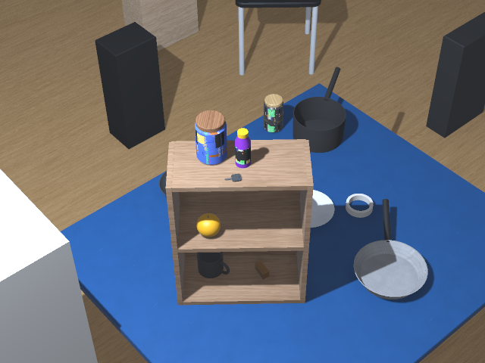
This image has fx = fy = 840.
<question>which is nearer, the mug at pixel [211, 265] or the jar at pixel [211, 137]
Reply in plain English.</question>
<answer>It looks like the jar is nearer.</answer>
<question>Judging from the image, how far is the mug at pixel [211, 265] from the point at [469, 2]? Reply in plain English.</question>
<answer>About 3.10 meters, straight-line.</answer>
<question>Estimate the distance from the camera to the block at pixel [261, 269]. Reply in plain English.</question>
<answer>Depth: 2.74 meters.</answer>
